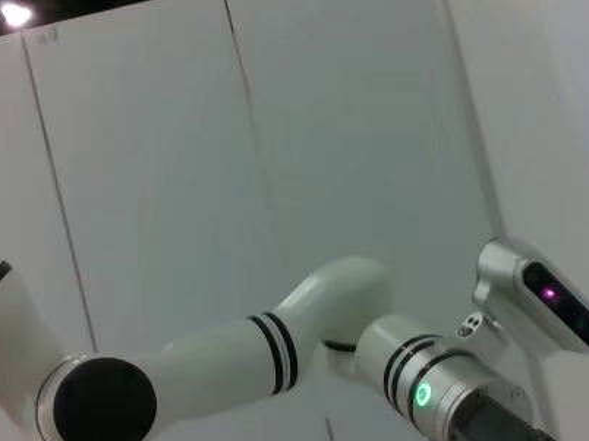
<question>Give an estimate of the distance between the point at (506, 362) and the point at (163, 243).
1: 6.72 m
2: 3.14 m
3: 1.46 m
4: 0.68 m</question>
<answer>4</answer>
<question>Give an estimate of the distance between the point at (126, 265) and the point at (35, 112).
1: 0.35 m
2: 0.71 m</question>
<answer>1</answer>
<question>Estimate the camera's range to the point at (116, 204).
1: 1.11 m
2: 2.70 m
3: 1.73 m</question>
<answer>3</answer>
